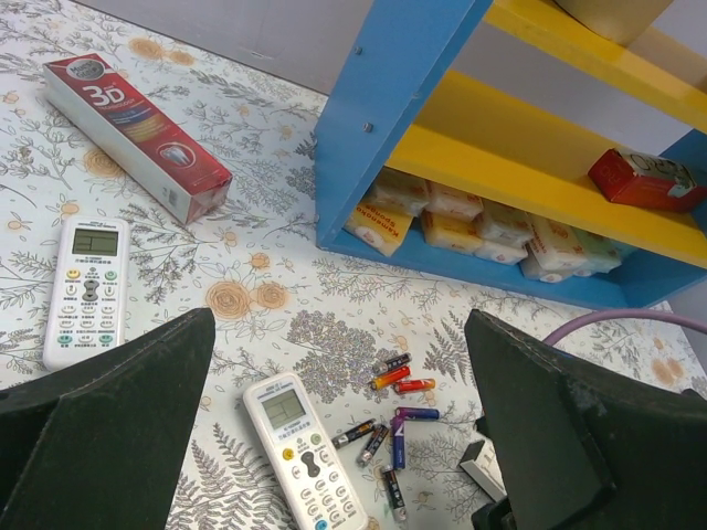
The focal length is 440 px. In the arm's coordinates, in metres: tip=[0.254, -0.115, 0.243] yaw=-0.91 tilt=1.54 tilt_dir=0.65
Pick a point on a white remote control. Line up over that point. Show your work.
White remote control: at (323, 499)
Spot straight below the gripper: (205, 466)
Gap right in the image: about 0.082 m
Gap up in the image: about -0.018 m
Image right, in the arm's axes = (cos(yaw), sin(yaw)) = (cos(-0.91), sin(-0.91)) = (0.614, -0.790)
Image up, in the arm's axes = (-sin(yaw), cos(yaw)) = (0.790, 0.614)
Move = gap right * image right + gap up * image up = 0.082 * (0.614, -0.790) + (-0.018) * (0.790, 0.614) = (0.036, -0.076) m
Goal = tip + move = (0.254, -0.115) + (0.036, -0.076) = (0.290, -0.191) m
Distance to move = sqrt(0.036^2 + (-0.076)^2) = 0.084 m
Lined up to begin with (within 0.02 m)? 0.084 >= 0.02, so no
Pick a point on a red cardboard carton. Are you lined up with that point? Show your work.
Red cardboard carton: at (118, 118)
Spot straight below the gripper: (205, 466)
Gap right in the image: about -0.145 m
Gap up in the image: about 0.276 m
Image right, in the arm's axes = (cos(yaw), sin(yaw)) = (cos(-0.91), sin(-0.91)) = (0.614, -0.790)
Image up, in the arm's axes = (-sin(yaw), cos(yaw)) = (0.790, 0.614)
Move = gap right * image right + gap up * image up = -0.145 * (0.614, -0.790) + 0.276 * (0.790, 0.614) = (0.129, 0.284) m
Goal = tip + move = (0.254, -0.115) + (0.129, 0.284) = (0.383, 0.169) m
Distance to move = sqrt(0.129^2 + 0.284^2) = 0.312 m
Lined up (within 0.02 m)? 0.312 >= 0.02, so no
